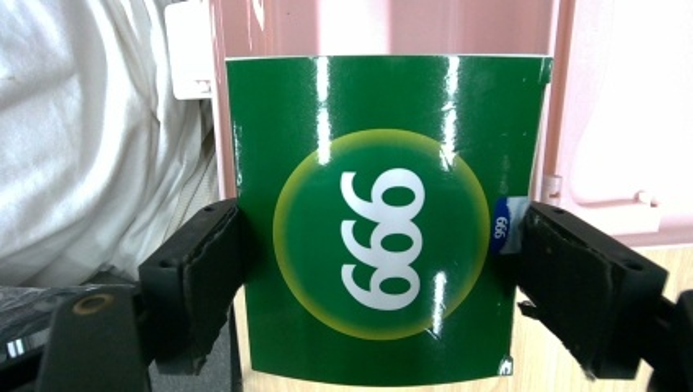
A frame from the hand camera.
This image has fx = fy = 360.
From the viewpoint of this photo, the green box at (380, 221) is 82 mm away.
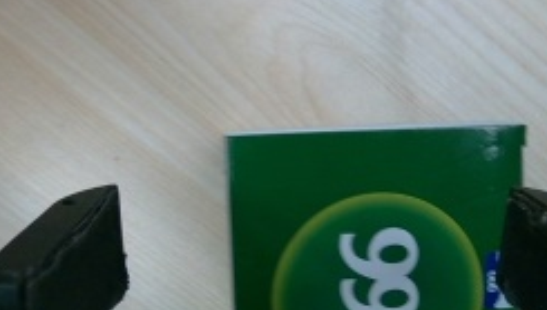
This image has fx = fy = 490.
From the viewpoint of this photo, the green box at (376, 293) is 121 mm away.
